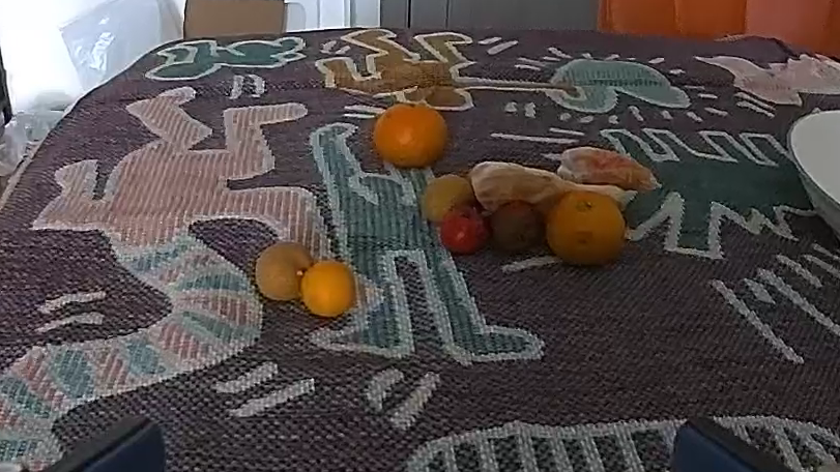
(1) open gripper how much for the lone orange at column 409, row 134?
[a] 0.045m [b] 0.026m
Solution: a
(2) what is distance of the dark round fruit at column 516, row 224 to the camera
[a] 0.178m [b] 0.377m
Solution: b
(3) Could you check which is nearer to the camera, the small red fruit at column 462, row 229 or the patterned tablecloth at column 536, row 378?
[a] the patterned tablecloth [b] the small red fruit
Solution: a
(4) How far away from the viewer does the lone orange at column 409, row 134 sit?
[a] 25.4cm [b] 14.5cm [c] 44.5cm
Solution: c
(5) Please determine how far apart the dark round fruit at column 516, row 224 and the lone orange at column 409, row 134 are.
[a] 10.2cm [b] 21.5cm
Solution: a
